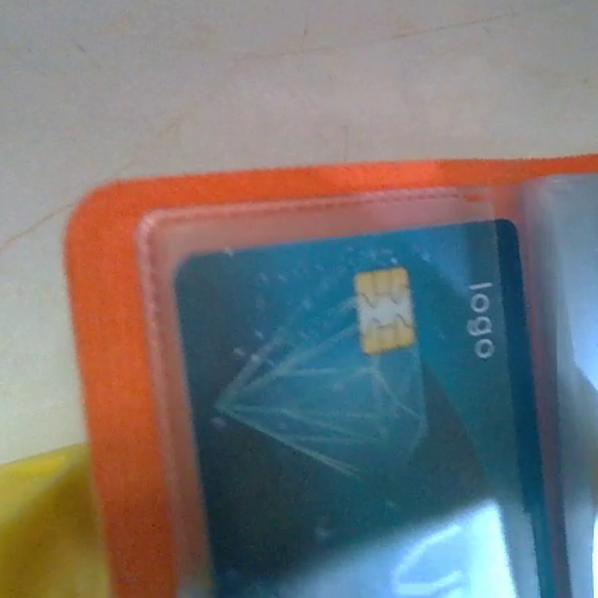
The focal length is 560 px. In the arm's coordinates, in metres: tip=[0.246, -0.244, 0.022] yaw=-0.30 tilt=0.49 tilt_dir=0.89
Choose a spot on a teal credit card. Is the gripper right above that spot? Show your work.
Teal credit card: at (358, 366)
Where the gripper would land: (378, 465)
Error right in the image: about -0.005 m
Error up in the image: about 0.019 m
Image right, in the arm's axes = (cos(yaw), sin(yaw)) = (cos(-0.30), sin(-0.30)) = (0.955, -0.296)
Image up, in the arm's axes = (-sin(yaw), cos(yaw)) = (0.296, 0.955)
Move = error right * image right + error up * image up = -0.005 * (0.955, -0.296) + 0.019 * (0.296, 0.955) = (0.001, 0.020) m
Target = tip + move = (0.246, -0.244) + (0.001, 0.020) = (0.247, -0.224) m
Length of the move = sqrt(0.001^2 + 0.020^2) = 0.02002 m
Lined up (within 0.02 m)? 0.02002 >= 0.02, so no
